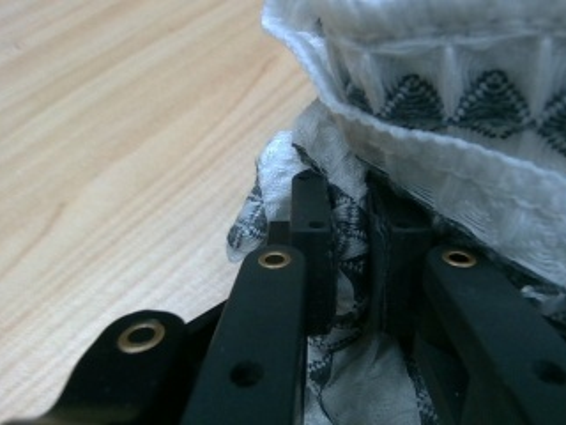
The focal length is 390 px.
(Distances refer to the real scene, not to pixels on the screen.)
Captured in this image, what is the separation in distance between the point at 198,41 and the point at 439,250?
0.172 metres

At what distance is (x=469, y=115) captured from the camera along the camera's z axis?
69 millimetres

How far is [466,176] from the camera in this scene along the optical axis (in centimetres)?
7.3

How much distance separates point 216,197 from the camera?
0.152 m

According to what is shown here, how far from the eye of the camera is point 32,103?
19.0 centimetres

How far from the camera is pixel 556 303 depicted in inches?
2.71

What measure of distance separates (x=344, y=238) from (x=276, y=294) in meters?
0.036

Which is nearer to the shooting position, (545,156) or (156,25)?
(545,156)

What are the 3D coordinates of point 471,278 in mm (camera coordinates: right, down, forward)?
(34, 12, 67)

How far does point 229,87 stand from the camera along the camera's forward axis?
0.180m

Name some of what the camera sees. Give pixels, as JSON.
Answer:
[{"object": "ribbed band", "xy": [508, 115]}]

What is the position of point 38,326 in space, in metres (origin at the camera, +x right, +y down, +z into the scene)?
(-0.082, 0.039, 0.136)

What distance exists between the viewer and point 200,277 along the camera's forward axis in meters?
0.137

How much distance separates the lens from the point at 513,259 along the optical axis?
0.238ft

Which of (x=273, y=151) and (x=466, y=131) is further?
(x=273, y=151)

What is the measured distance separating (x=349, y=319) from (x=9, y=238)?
135 mm

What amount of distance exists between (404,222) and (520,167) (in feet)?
0.080

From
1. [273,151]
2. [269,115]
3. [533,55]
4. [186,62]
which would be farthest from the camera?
[186,62]
